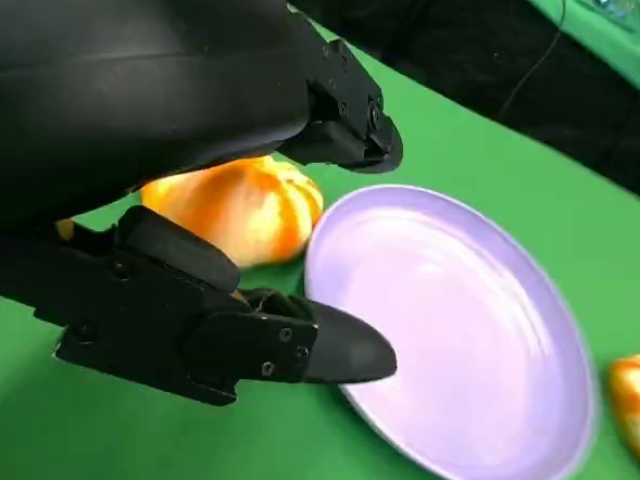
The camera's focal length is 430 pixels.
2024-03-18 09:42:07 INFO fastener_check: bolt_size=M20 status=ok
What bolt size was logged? The logged bolt size is M20.
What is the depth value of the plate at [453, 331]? 28.3cm
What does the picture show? A black robotic gripper is over a green surface with a pale purple plate and orange-and-white bread-like items beside it.
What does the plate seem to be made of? It looks like smooth plastic.
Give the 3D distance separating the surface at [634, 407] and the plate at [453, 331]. 13.1cm
